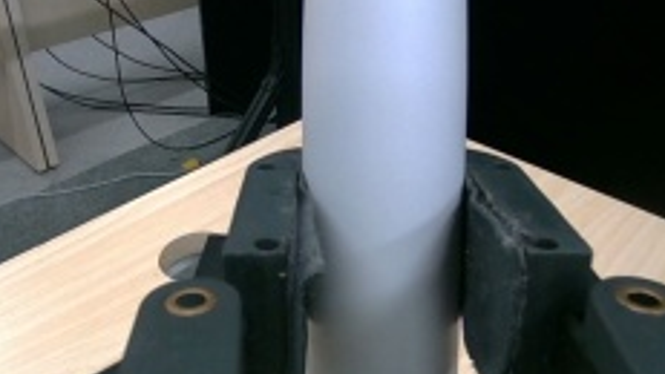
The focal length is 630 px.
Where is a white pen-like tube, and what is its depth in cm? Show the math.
Position in the image: (384, 12)
Opposite edges: (303, 155), (462, 155)
Span in pixels = 462 - 303 = 159 px
Physical span ≈ 2.2 cm
Distance from the camera = focal length · physical span / span in pixels = 630 · 2.2 / 159 = 8.7 cm
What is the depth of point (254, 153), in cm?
50.5
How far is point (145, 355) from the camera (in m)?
0.06
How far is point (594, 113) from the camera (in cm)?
93.4
